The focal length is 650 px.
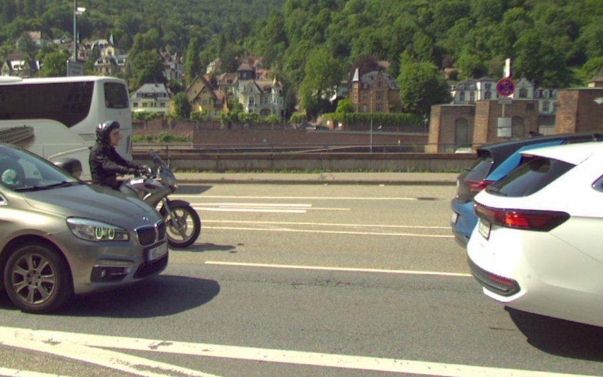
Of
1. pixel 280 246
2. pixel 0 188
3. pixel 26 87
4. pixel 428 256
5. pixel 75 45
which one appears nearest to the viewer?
pixel 0 188

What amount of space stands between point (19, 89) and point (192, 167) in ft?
24.5

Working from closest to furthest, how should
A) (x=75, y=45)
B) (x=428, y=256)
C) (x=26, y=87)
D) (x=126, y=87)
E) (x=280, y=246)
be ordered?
1. (x=428, y=256)
2. (x=280, y=246)
3. (x=26, y=87)
4. (x=126, y=87)
5. (x=75, y=45)

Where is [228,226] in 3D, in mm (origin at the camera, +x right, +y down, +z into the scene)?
(-1314, 659, 11554)

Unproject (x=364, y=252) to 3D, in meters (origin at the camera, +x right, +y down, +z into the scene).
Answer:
(0.80, 0.82, 9.05)

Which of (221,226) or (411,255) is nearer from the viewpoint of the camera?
(411,255)

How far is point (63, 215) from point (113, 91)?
15502mm

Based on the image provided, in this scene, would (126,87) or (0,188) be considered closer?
(0,188)

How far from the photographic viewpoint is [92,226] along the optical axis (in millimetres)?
5455

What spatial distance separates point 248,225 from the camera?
38.8 ft

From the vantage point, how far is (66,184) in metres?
6.31

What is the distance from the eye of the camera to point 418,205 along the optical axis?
16.7 meters

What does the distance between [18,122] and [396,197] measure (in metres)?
11.4

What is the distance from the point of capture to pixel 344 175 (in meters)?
23.4

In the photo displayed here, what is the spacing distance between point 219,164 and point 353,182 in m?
5.40

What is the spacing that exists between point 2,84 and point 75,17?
19.3 feet

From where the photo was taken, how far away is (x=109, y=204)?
229 inches

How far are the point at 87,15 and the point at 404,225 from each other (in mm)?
16627

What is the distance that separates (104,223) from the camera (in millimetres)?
5541

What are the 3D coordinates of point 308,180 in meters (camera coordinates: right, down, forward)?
(0.17, -0.26, 21.73)

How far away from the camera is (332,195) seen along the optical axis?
1914cm

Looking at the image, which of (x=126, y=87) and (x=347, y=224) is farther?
(x=126, y=87)

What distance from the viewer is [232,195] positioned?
19446 mm
